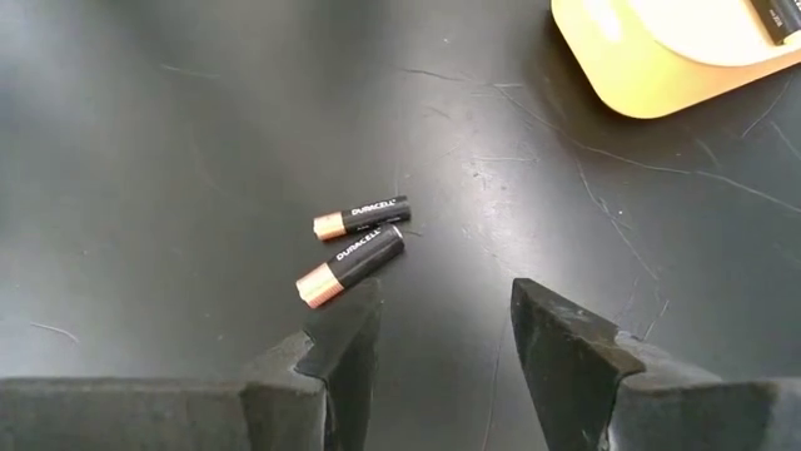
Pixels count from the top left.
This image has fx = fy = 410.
1. State the distance between the gripper fingertips and the small dark copper-tipped battery at <341, 273>. Give it in cm.
7.3 cm
